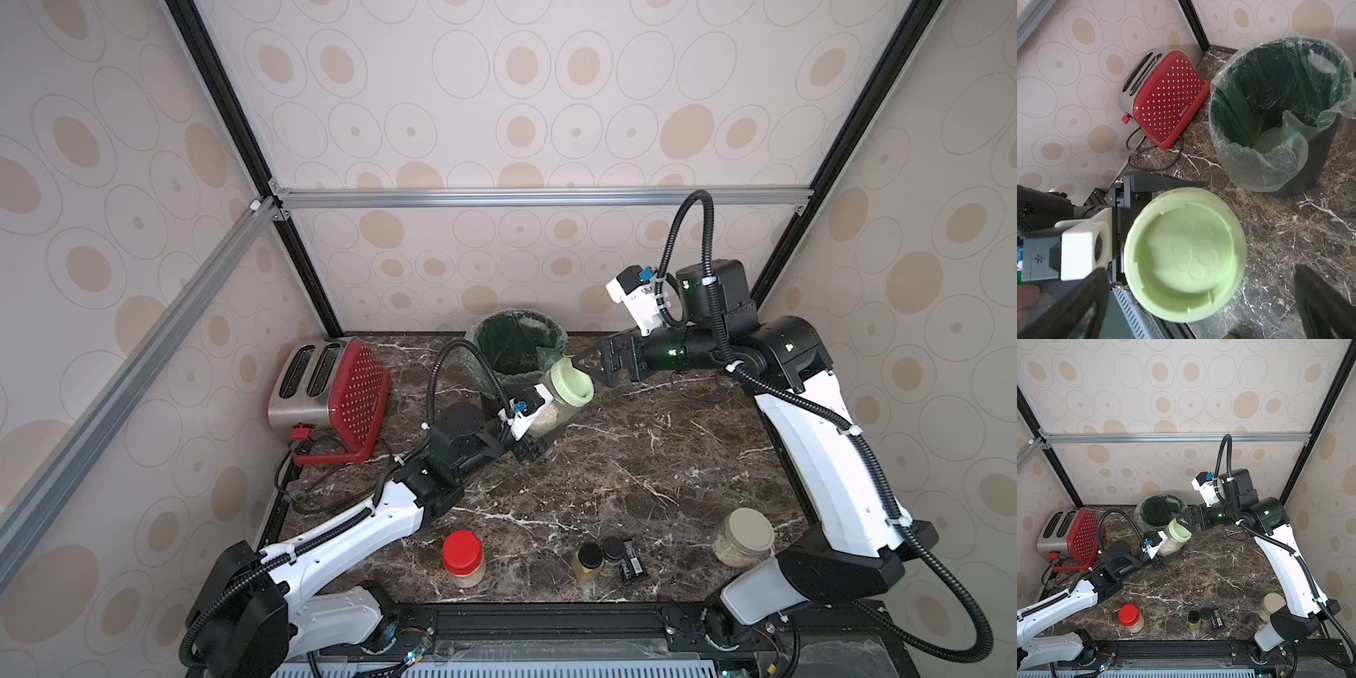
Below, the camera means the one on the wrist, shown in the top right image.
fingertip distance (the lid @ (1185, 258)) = 3.0 cm
